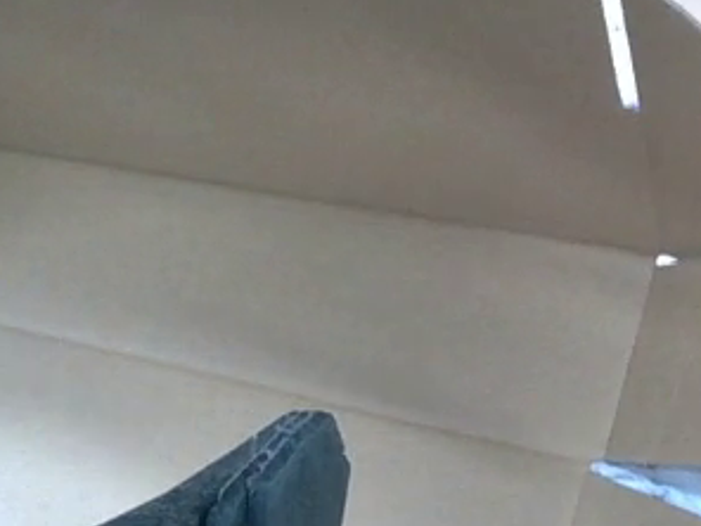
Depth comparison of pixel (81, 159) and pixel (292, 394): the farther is pixel (81, 159).
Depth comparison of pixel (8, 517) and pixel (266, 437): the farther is pixel (8, 517).
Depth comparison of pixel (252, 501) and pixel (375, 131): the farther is pixel (375, 131).
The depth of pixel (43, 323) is thirty-three centimetres.
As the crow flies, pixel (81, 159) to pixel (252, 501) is twenty-seven centimetres.
